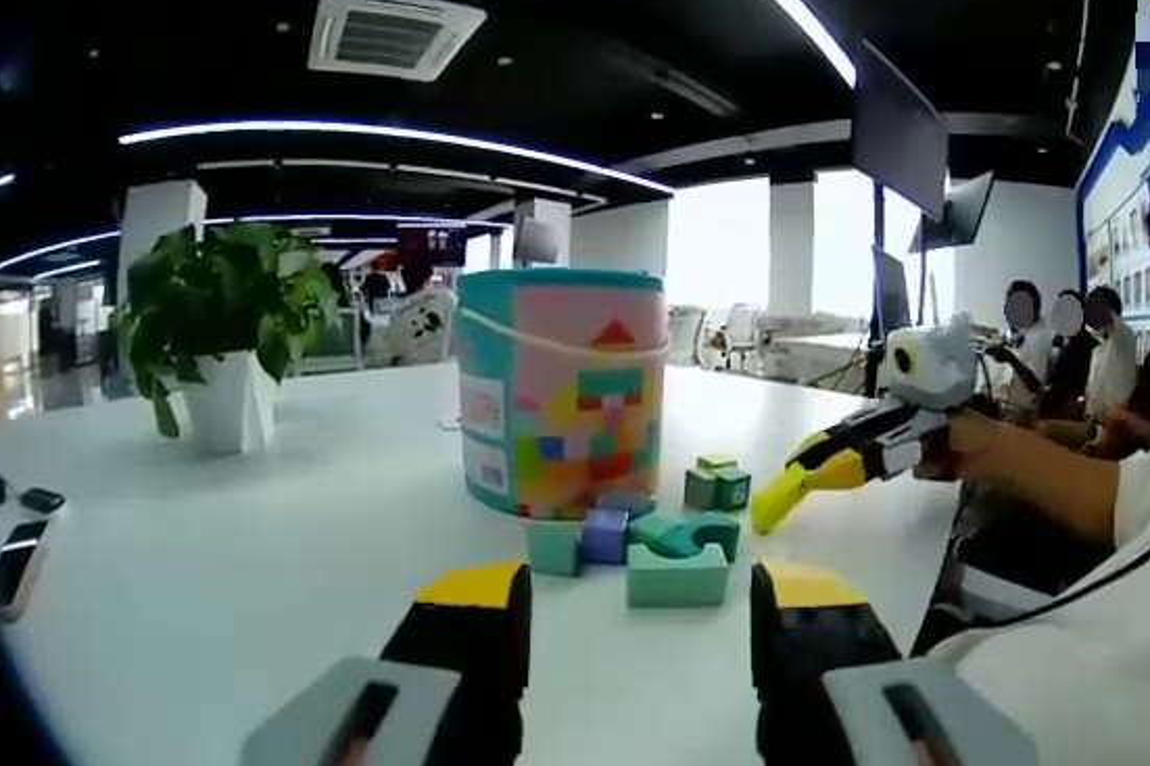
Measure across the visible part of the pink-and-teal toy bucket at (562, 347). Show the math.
True span ~ 17.0 cm
Edges: (460, 393), (660, 393)
Span in the image = 660 - 460 = 200 px
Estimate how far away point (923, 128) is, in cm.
91.4
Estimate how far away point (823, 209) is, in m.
4.43
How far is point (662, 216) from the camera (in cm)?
560.8
